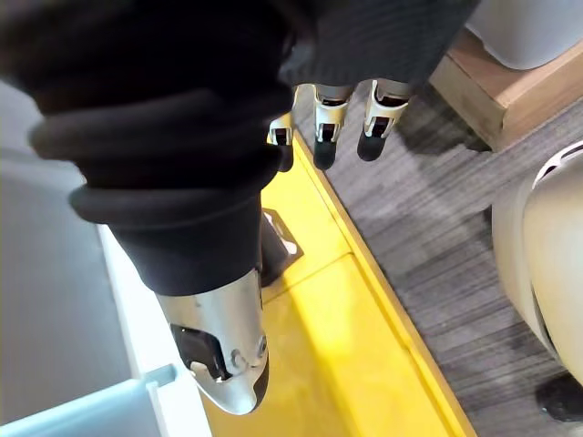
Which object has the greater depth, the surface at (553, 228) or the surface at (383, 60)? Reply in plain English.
That would be the surface at (553, 228).
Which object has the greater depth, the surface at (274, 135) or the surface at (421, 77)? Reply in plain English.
That would be the surface at (274, 135).
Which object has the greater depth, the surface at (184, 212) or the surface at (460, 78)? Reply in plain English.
That would be the surface at (460, 78).
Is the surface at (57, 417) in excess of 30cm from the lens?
yes
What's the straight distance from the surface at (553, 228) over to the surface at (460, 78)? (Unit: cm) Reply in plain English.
I get 30.3cm.
